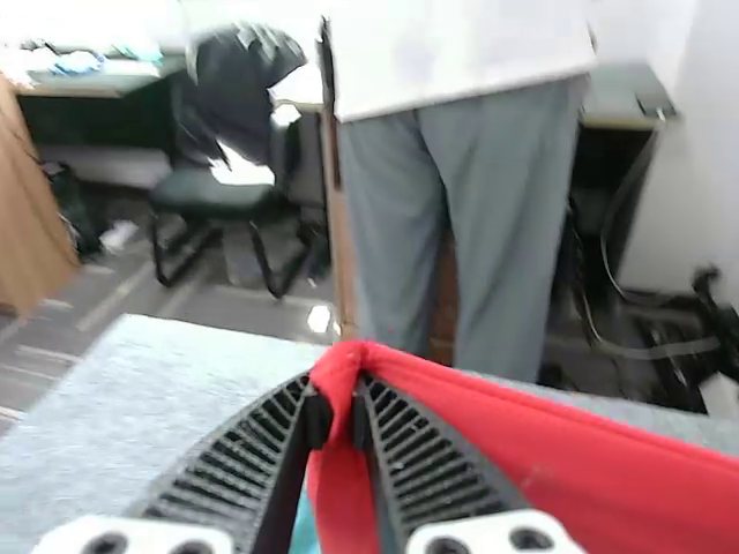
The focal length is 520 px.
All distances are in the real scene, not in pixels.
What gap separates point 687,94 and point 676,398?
84.2 cm

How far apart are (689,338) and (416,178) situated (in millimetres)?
1234

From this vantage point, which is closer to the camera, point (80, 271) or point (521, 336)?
point (521, 336)

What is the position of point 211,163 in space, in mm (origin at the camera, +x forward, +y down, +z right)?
(2072, -432, -575)

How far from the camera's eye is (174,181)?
1.970 m

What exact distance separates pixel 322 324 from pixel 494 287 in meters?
1.007

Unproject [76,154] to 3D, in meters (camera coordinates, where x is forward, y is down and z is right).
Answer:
(2.294, -0.517, -1.222)

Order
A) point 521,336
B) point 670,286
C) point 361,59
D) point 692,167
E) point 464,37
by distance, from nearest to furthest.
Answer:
point 464,37 < point 361,59 < point 521,336 < point 692,167 < point 670,286

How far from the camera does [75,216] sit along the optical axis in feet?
7.307

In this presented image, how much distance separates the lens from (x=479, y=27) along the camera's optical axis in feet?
2.250

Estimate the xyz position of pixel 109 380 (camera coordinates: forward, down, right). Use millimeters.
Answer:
(612, 124, -289)

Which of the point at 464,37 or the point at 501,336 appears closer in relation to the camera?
the point at 464,37

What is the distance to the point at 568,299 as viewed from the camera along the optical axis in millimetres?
1820

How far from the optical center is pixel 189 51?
6.324 feet

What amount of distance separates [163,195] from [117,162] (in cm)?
58.3

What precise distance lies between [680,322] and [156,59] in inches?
83.99

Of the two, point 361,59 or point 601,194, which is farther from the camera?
point 601,194

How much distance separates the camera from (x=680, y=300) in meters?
1.664

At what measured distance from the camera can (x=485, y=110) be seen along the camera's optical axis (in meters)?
0.733

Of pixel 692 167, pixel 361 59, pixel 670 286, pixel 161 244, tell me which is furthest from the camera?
pixel 161 244

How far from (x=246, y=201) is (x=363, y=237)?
96.8cm

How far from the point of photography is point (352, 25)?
766 millimetres

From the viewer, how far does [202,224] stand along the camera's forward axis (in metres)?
2.273
